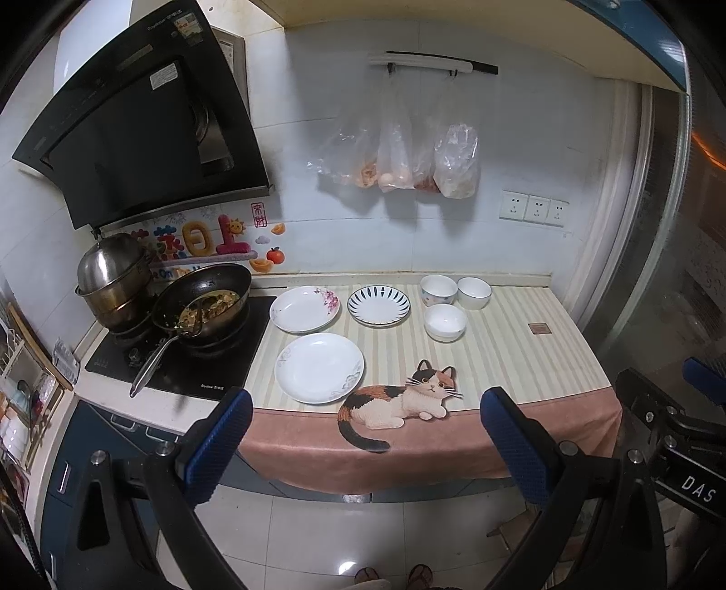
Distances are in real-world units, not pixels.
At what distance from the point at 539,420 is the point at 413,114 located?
30.36 inches

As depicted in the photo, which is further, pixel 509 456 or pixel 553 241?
pixel 553 241

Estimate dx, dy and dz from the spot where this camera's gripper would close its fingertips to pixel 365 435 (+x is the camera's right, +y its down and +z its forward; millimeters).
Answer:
(-4, 212, 384)

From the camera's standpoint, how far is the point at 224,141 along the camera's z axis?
0.520 metres

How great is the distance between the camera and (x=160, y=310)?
62.5 cm

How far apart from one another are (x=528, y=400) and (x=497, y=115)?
72.1 centimetres

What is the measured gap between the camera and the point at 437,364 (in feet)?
2.138

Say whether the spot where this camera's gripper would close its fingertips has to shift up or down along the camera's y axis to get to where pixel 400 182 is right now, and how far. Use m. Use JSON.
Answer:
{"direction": "up", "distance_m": 0.322}

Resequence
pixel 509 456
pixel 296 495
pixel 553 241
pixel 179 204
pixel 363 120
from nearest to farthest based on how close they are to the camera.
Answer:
pixel 509 456
pixel 363 120
pixel 179 204
pixel 553 241
pixel 296 495

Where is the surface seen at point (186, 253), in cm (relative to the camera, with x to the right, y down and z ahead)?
(-63.1, -19.4, 82.6)

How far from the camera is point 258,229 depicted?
0.787 meters

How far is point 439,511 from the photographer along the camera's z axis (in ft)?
3.074

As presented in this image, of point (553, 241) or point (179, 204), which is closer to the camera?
point (179, 204)

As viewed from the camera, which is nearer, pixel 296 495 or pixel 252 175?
pixel 252 175

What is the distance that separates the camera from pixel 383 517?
0.936 metres

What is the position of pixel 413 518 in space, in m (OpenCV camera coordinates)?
(0.192, 0.868, 0.922)

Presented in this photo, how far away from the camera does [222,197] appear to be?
0.629 m

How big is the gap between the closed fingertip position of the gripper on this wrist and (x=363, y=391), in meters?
0.486

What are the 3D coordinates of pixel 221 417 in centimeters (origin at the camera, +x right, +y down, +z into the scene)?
(-5.4, 4.0, 8.9)

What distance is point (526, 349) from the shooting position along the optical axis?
0.676 metres

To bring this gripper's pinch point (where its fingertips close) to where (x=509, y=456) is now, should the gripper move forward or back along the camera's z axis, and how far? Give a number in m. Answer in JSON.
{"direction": "back", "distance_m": 0.046}

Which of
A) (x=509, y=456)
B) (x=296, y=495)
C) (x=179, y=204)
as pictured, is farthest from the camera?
(x=296, y=495)

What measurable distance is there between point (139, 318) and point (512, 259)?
1.245 metres

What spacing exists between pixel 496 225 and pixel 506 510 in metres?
1.165

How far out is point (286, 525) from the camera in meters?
0.895

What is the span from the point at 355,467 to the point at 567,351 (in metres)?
0.650

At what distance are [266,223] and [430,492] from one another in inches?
40.99
